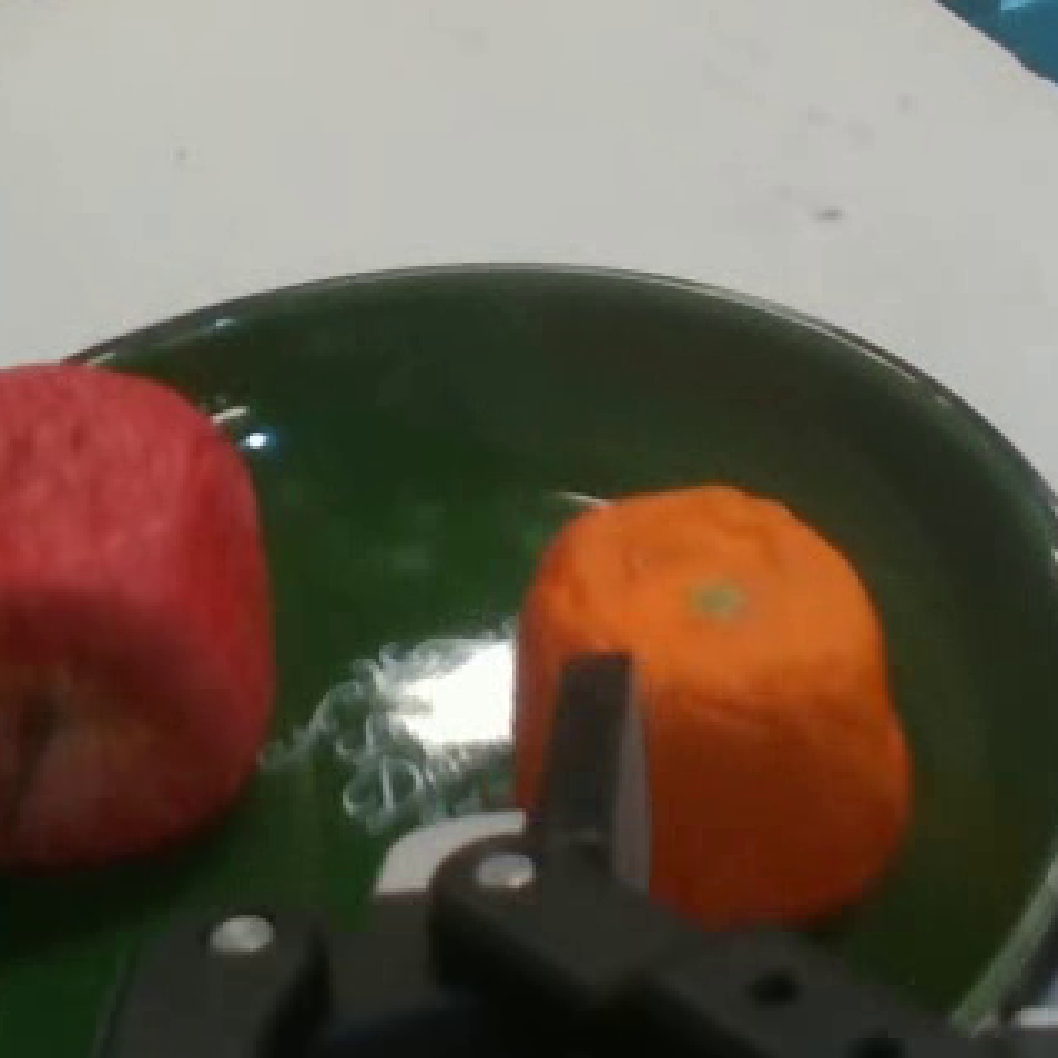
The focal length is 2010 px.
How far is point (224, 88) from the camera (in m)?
0.550
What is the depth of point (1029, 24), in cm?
115.2
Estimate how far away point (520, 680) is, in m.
0.311
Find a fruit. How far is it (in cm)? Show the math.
Pixel: (41, 613)
Endpoints: (34, 367), (34, 863)
Size in the image = 863 − 367 = 496 px
Real size ≈ 7.9 cm
Depth = focal length × real size ÷ size in the image = 2010 × 7.9 ÷ 496 = 32.0 cm
